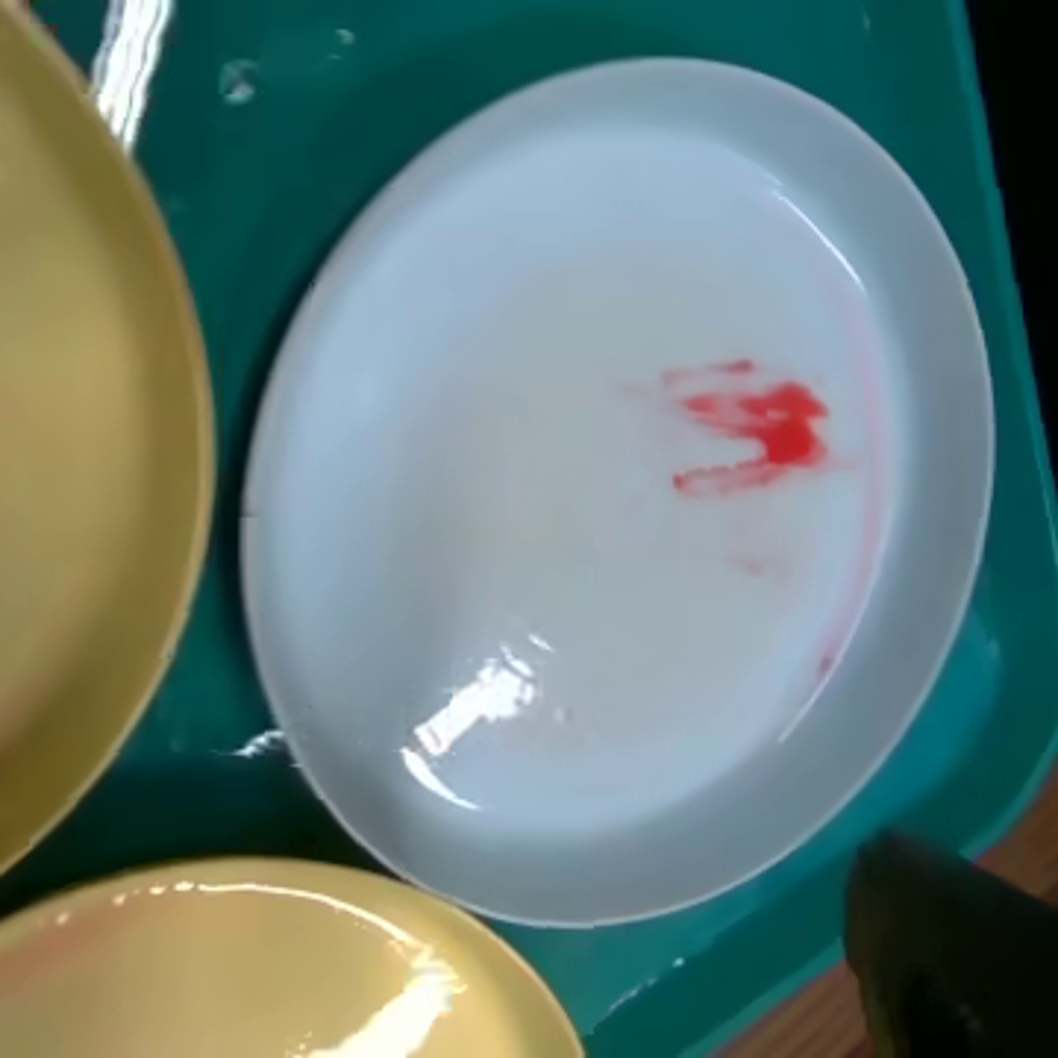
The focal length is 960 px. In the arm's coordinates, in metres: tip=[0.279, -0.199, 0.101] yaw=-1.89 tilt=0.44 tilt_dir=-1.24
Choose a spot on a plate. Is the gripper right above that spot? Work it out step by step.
Plate: pixel (624, 454)
Where the gripper would land: (222, 602)
Offset right in the image ~ 0.093 m
Offset up in the image ~ 0.027 m
Image right, in the arm's axes = (cos(yaw), sin(yaw)) = (cos(-1.89), sin(-1.89)) = (-0.314, -0.949)
Image up, in the arm's axes = (-sin(yaw), cos(yaw)) = (0.949, -0.314)
Move = offset right * image right + offset up * image up = 0.093 * (-0.314, -0.949) + 0.027 * (0.949, -0.314) = (-0.004, -0.097) m
Target = tip + move = (0.279, -0.199) + (-0.004, -0.097) = (0.275, -0.296) m
Length of the move = sqrt((-0.004)**2 + (-0.097)**2) = 0.097 m
Lined up (within 0.02 m)? 0.097 >= 0.02, so no
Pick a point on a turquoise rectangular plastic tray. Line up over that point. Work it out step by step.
Turquoise rectangular plastic tray: pixel (283, 98)
Where the gripper would land: (222, 602)
Offset right in the image ~ 0.014 m
Offset up in the image ~ 0.096 m
Image right, in the arm's axes = (cos(yaw), sin(yaw)) = (cos(-1.89), sin(-1.89)) = (-0.314, -0.949)
Image up, in the arm's axes = (-sin(yaw), cos(yaw)) = (0.949, -0.314)
Move = offset right * image right + offset up * image up = 0.014 * (-0.314, -0.949) + 0.096 * (0.949, -0.314) = (0.087, -0.043) m
Target = tip + move = (0.279, -0.199) + (0.087, -0.043) = (0.366, -0.242) m
Length of the move = sqrt(0.087**2 + (-0.043)**2) = 0.097 m
Lined up already (within 0.02 m)? 0.097 >= 0.02, so no
